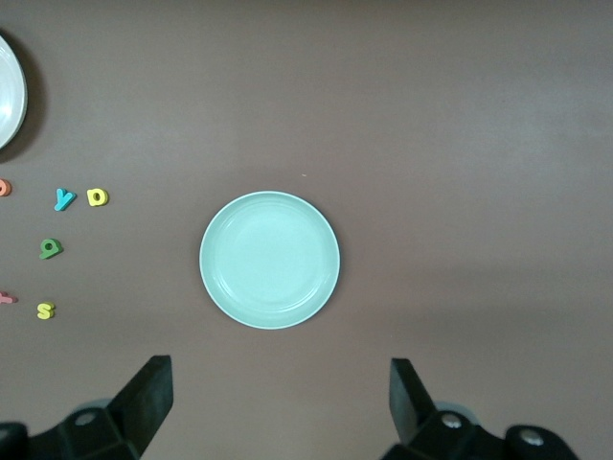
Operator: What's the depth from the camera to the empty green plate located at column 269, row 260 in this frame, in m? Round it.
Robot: 0.54 m.
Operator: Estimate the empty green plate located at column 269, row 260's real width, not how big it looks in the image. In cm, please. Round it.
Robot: 20 cm.
